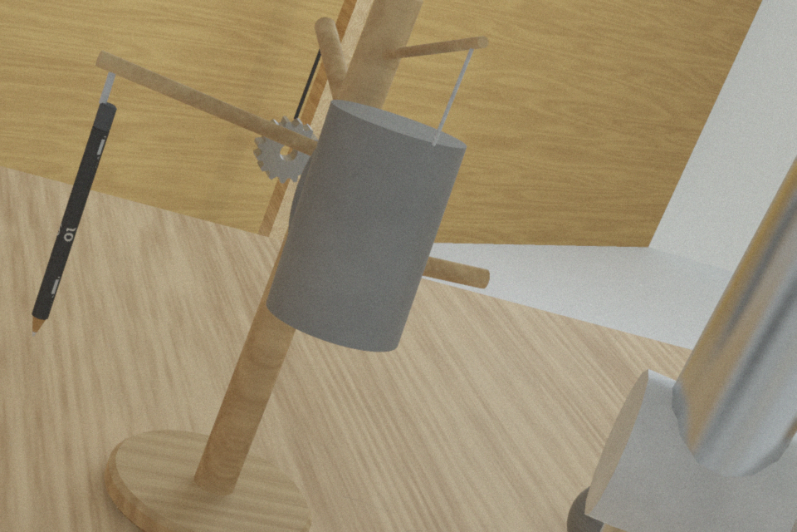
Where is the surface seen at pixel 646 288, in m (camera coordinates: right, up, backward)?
(0.950, -0.088, -5.399)

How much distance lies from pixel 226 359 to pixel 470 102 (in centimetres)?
373.9

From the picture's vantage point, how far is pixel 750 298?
1.943ft

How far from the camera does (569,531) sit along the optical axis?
878 millimetres

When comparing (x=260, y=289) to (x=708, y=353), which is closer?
(x=708, y=353)

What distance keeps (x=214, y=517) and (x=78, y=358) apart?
0.632 ft

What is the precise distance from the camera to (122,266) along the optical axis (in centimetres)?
105.4

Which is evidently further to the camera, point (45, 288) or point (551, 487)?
point (551, 487)

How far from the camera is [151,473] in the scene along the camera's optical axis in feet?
2.49

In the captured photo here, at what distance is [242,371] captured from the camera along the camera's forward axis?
29.27 inches

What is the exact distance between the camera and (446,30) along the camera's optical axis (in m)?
4.37

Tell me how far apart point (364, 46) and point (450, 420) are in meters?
0.40

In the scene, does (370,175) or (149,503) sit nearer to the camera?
(370,175)

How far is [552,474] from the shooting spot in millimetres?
998

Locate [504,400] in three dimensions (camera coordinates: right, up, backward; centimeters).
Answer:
(8.2, -10.4, -109.6)

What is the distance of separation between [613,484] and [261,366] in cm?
20.6

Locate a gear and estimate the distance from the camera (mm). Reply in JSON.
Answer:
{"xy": [279, 161], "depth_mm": 790}

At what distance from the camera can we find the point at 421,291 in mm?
1268
